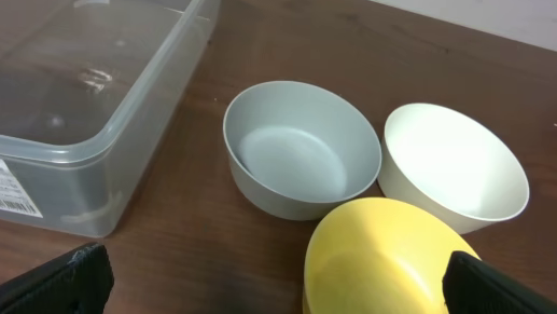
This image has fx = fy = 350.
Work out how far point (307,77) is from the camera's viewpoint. 15.5in
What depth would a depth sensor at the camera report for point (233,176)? 11.1in
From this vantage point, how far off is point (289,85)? 11.9in
